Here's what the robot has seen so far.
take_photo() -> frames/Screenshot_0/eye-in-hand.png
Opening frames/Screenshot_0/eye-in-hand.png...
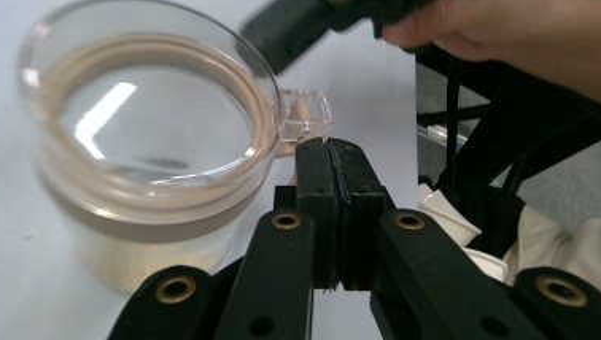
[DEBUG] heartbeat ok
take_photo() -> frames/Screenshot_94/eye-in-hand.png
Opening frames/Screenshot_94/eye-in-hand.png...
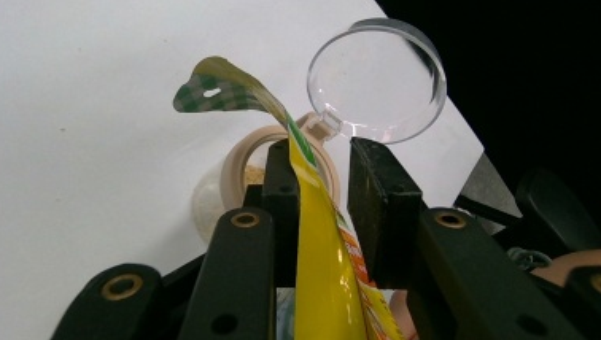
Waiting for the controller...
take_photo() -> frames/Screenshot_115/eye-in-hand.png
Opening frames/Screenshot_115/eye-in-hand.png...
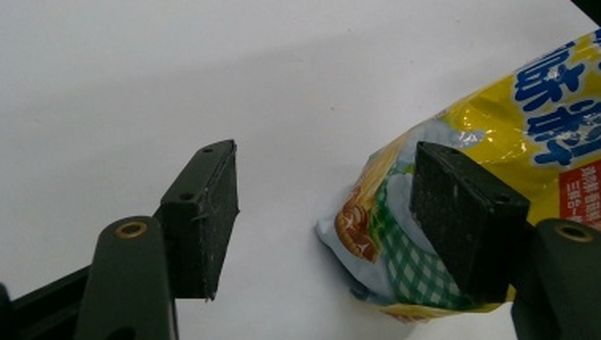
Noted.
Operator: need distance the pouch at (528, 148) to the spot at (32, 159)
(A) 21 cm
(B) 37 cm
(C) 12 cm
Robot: (A) 21 cm
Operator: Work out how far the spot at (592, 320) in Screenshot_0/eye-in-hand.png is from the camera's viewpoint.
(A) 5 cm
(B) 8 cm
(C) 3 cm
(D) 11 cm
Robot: (A) 5 cm
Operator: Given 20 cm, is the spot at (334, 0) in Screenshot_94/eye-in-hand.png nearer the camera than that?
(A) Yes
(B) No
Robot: (B) No
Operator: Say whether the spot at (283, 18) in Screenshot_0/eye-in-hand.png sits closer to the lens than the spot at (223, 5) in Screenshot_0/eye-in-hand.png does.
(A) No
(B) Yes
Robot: (B) Yes
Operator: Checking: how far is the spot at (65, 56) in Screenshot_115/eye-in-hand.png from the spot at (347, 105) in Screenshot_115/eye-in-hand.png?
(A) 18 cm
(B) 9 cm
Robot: (A) 18 cm
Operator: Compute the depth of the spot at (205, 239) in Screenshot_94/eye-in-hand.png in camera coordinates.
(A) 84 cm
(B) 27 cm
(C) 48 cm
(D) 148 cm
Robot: (B) 27 cm
